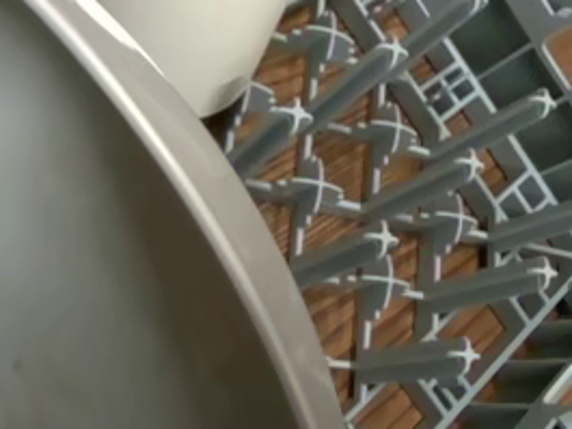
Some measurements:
From the camera's point of view, which is nearer: pixel (298, 197) or pixel (415, 108)? Return JSON.

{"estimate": "pixel (298, 197)"}

In this picture, how far from the camera is pixel (372, 417) in cm? Return JSON.

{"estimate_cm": 31.6}

Depth of pixel (409, 61) from the viewer in cm? Return JSON.

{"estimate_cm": 33.4}

